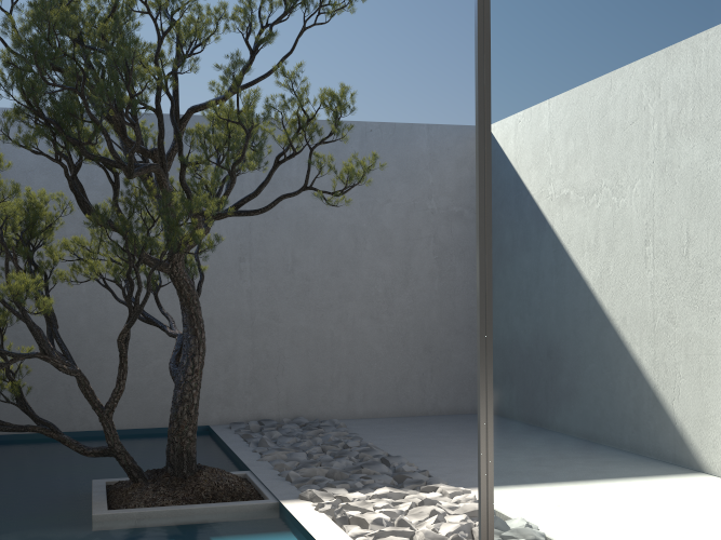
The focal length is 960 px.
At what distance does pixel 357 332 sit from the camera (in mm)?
8840

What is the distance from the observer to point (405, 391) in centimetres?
896

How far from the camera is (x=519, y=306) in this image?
2.91m

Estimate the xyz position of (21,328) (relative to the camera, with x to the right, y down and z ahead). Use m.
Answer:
(-2.87, 0.50, 8.04)

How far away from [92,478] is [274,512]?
64.9 inches

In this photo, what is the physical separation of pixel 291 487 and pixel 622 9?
3.55 meters

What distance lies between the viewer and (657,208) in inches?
120

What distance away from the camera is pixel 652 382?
3022 mm

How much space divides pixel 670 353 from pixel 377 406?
5.98m

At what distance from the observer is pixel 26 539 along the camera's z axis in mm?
4617

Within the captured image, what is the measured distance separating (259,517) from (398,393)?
3995mm

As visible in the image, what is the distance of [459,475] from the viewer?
19.5ft

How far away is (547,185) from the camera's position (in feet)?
9.65

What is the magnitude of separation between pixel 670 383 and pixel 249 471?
3724mm

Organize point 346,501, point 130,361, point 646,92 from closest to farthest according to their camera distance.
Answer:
point 646,92, point 346,501, point 130,361

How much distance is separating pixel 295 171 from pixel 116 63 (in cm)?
444

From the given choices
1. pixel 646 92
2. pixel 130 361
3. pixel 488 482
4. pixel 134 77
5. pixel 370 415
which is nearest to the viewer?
pixel 488 482

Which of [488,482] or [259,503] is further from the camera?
[259,503]

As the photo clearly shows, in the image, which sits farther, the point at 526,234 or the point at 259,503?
the point at 259,503

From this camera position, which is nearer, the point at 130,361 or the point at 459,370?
the point at 130,361

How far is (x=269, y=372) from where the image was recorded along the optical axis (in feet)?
28.2

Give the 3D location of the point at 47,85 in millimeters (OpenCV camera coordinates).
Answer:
(-1507, -884, 4635)

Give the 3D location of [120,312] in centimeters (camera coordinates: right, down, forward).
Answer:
(-209, 37, 827)
